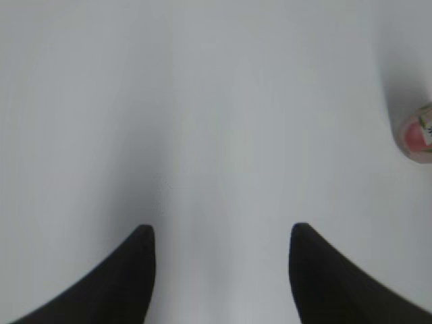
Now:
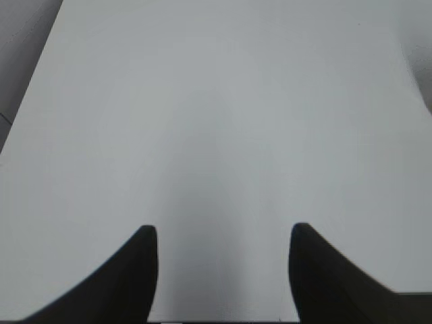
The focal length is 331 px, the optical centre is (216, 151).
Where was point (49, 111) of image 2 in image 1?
out of view
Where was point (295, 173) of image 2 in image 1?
[255, 217]
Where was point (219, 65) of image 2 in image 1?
[173, 67]
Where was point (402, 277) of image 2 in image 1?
out of view
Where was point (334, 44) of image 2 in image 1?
[307, 49]
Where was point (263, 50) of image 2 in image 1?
[226, 50]
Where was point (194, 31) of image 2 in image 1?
[142, 12]
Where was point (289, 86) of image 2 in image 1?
[254, 102]
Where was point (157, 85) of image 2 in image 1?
[95, 89]
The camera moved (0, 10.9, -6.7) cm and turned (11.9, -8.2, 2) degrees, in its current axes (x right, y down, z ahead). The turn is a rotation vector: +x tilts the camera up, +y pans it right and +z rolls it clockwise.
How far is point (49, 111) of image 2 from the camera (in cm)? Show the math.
Same point in image 1: out of view, so can't triangulate
Depth ≈ 46.0 cm
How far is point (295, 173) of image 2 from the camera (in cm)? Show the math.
Same point in image 1: (255, 217)
Lens distortion: small
Without the rotation = (255, 217) rotated by (-11.9, 8.2, -2) degrees = (313, 294)
Parallax in y = 294 − 173 = 121 px
Pixels from centre = 294 − 151 = 143 px
Depth = (focal length × move down − pixels from centre × move ahead) / parallax = (331 × 10.9 − 143 × (-6.7)) / 121 = (3607.9 − (-958.1)) / 121 = 4566 / 121 = 37.7 cm
